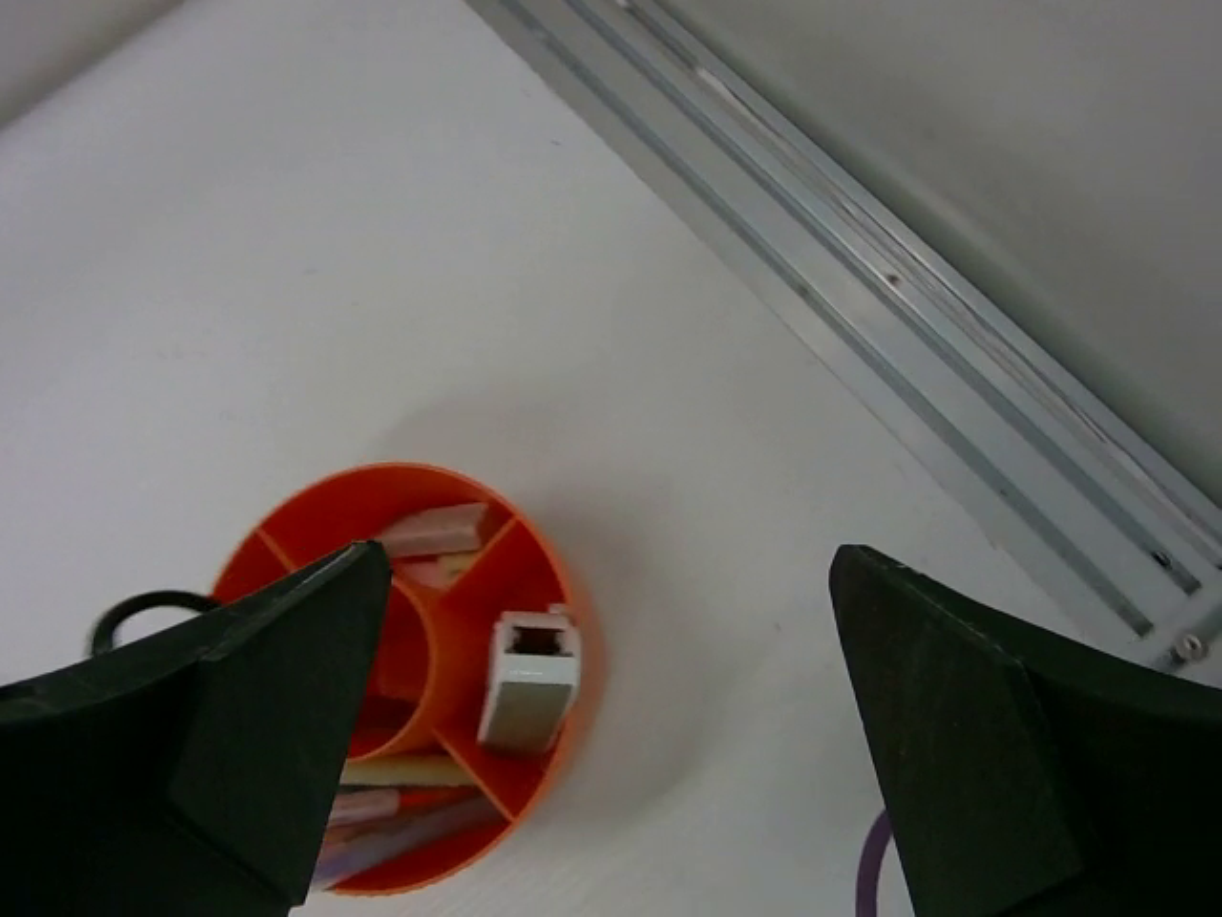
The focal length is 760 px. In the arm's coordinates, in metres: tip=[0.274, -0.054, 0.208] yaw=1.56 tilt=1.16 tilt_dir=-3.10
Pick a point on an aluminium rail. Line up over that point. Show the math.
Aluminium rail: at (898, 287)
Going straight down, the gripper lands at: (673, 632)
Offset right in the picture ≈ 0.126 m
Offset up in the picture ≈ 0.179 m
Picture right, in the arm's axes = (cos(yaw), sin(yaw)) = (cos(1.56), sin(1.56)) = (0.011, 1.000)
Picture up, in the arm's axes = (-sin(yaw), cos(yaw)) = (-1.000, 0.011)
Move = offset right × picture right + offset up × picture up = 0.126 × (0.011, 1.000) + 0.179 × (-1.000, 0.011) = (-0.178, 0.128) m
Goal = tip + move = (0.274, -0.054) + (-0.178, 0.128) = (0.096, 0.074) m
Distance to move = √((-0.178)² + 0.128²) = 0.219 m
Lined up before the move (within 0.02 m)? 0.219 ≥ 0.02, so no
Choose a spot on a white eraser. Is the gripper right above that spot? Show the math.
White eraser: at (526, 677)
Going straight down, the gripper lands at: (673, 632)
Offset right in the picture ≈ -0.040 m
Offset up in the picture ≈ -0.021 m
Picture right, in the arm's axes = (cos(yaw), sin(yaw)) = (cos(1.56), sin(1.56)) = (0.011, 1.000)
Picture up, in the arm's axes = (-sin(yaw), cos(yaw)) = (-1.000, 0.011)
Move = offset right × picture right + offset up × picture up = -0.040 × (0.011, 1.000) + (-0.021) × (-1.000, 0.011) = (0.021, -0.040) m
Goal = tip + move = (0.274, -0.054) + (0.021, -0.040) = (0.295, -0.094) m
Distance to move = √(0.021² + (-0.040)²) = 0.045 m
Lined up (within 0.02 m)? 0.045 ≥ 0.02, so no
